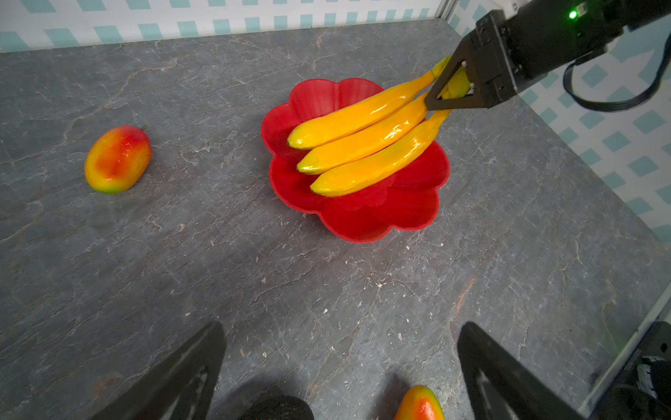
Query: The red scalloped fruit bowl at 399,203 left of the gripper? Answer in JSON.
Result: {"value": false}
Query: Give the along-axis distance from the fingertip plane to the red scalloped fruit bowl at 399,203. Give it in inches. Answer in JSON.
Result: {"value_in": 9.2}
